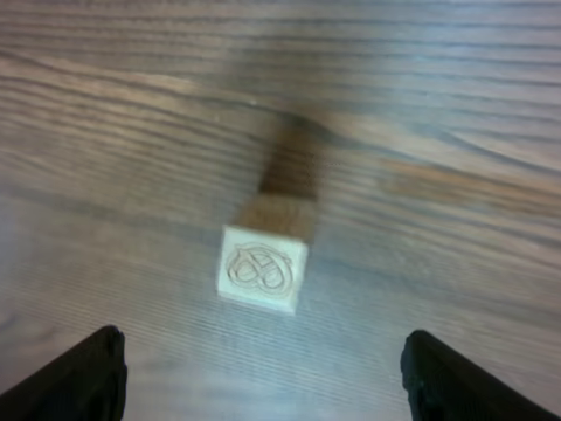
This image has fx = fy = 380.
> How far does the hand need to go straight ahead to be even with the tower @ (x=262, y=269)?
4.1 cm
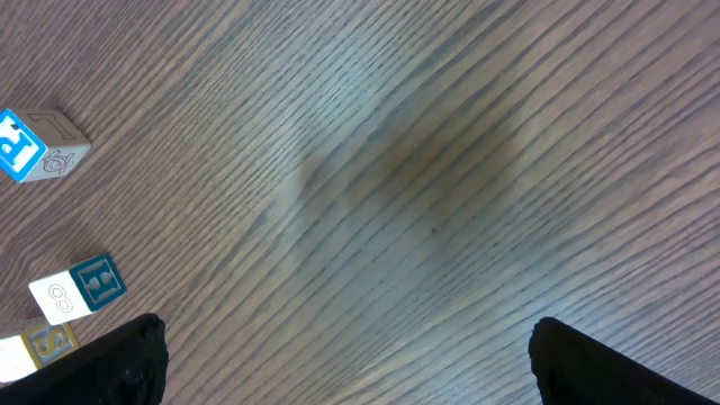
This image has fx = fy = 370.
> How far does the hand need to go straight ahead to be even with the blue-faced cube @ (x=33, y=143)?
12.5 cm
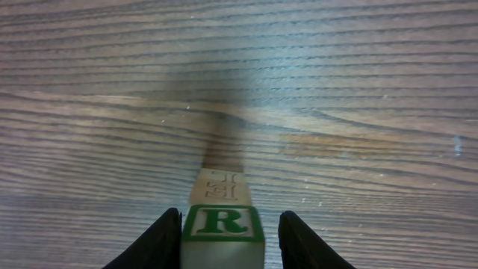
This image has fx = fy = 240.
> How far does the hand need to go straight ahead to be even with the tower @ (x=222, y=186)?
4.0 cm
